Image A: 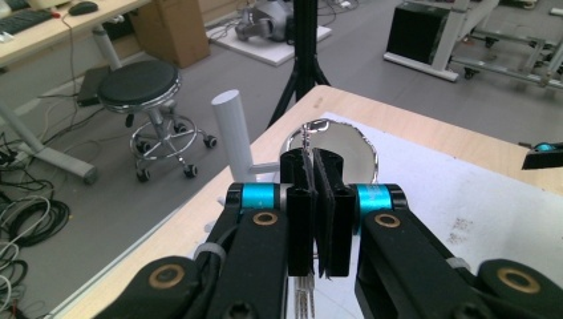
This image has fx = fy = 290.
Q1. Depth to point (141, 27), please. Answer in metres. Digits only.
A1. 2.12

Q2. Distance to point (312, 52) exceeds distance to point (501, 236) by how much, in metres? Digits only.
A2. 0.96

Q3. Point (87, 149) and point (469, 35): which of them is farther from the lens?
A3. point (469, 35)

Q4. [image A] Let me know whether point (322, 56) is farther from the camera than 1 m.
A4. yep

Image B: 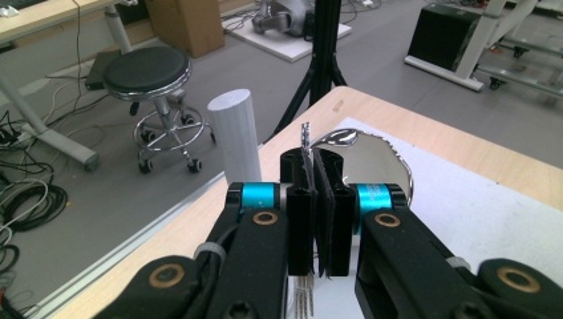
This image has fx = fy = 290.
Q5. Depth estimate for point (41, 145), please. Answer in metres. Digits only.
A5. 1.43

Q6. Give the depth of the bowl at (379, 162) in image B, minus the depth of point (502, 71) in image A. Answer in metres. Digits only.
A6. -1.37

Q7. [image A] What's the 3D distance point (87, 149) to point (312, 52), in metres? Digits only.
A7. 1.27

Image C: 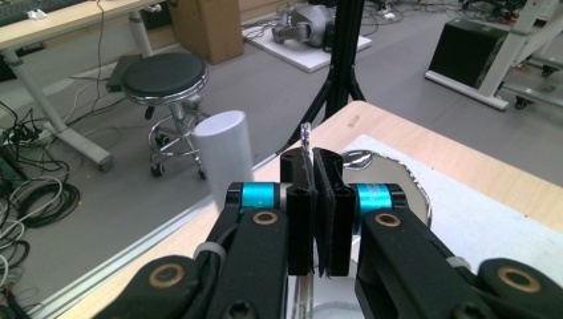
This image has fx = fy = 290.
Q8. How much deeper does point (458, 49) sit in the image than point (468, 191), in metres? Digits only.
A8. 1.31

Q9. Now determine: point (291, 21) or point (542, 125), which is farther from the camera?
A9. point (291, 21)

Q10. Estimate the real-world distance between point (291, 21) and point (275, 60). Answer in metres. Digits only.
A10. 0.36

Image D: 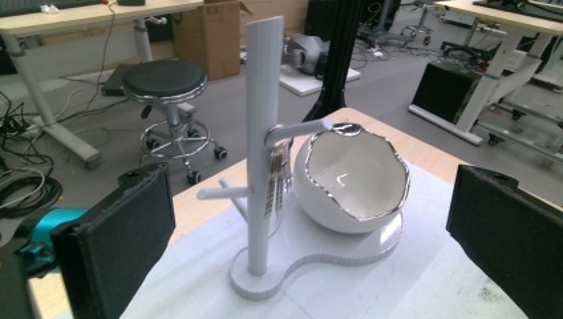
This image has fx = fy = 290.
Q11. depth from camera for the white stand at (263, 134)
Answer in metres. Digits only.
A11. 0.19

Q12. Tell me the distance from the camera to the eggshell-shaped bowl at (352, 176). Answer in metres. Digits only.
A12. 0.39

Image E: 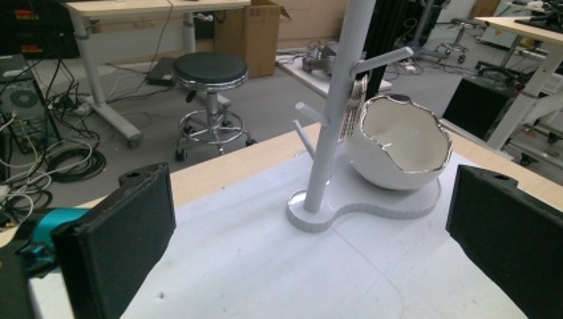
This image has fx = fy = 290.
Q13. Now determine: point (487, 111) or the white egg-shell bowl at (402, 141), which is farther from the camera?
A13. point (487, 111)

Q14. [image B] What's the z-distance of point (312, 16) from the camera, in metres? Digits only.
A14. 2.05

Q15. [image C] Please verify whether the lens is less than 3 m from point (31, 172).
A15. yep

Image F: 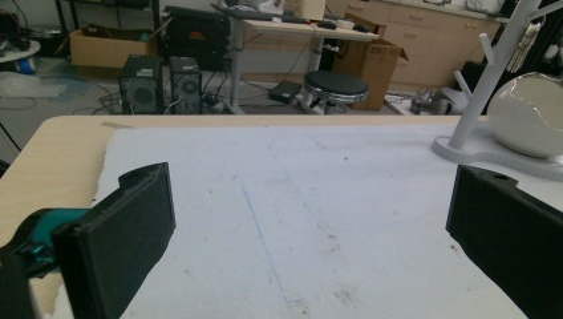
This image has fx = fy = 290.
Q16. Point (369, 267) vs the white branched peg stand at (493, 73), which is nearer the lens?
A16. point (369, 267)

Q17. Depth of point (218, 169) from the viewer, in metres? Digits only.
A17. 0.31

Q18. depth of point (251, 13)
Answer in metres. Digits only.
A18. 1.43

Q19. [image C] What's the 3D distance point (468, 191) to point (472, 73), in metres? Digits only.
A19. 1.68

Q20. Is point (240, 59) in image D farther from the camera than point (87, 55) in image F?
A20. yep

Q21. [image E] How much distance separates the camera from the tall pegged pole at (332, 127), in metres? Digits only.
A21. 0.27

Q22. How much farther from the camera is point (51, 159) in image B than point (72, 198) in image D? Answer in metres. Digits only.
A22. 0.18

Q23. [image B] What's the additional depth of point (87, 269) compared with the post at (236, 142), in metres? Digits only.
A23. 0.86

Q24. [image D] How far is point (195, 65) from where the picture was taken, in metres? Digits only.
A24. 1.22

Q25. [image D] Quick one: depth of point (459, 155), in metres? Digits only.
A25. 1.70

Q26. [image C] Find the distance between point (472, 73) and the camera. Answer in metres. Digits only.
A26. 1.73

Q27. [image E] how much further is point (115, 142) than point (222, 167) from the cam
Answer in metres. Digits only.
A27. 0.99

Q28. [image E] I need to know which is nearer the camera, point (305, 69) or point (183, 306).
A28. point (183, 306)

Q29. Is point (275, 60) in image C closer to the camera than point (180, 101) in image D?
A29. nope

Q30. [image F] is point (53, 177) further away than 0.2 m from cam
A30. yep

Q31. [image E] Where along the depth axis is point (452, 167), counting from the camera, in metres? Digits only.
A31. 0.48

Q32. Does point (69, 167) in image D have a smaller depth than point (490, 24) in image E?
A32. yep

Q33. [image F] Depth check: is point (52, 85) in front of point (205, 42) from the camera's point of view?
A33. yep

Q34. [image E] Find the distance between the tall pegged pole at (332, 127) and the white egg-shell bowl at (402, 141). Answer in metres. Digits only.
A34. 0.20

